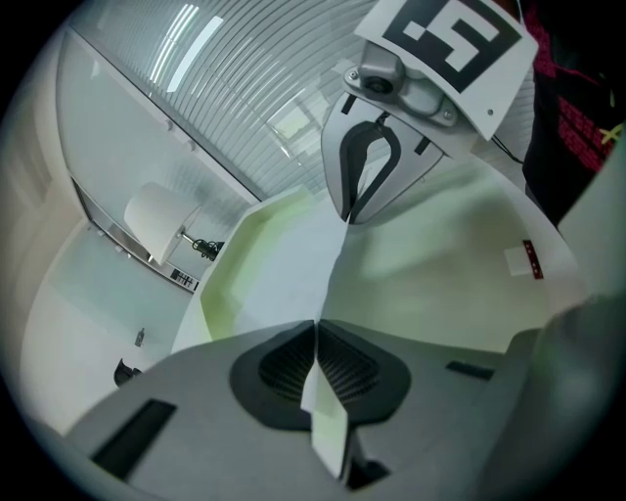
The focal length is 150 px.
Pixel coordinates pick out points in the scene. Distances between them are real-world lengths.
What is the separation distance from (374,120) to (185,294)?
2460mm

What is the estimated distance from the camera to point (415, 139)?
0.08 metres

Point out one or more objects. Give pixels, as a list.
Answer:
- small label (523,260)

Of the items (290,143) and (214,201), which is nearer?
(290,143)

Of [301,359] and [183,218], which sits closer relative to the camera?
[301,359]

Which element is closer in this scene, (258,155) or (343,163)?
(343,163)

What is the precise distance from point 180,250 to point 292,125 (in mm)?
962

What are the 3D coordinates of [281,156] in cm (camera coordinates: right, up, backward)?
(-8.1, 23.7, -34.4)

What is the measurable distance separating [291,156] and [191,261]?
3.286 feet

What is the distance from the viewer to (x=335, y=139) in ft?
0.35

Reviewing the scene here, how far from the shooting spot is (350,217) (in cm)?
14.5

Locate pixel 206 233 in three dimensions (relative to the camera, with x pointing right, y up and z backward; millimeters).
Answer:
(-483, 64, -593)

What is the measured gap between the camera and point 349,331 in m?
0.09

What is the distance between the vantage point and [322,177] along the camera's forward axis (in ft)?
1.26

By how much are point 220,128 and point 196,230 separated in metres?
0.49

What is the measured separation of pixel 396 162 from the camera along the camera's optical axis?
9.3 cm

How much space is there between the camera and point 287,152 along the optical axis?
1.098 feet

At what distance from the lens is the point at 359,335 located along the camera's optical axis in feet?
0.28
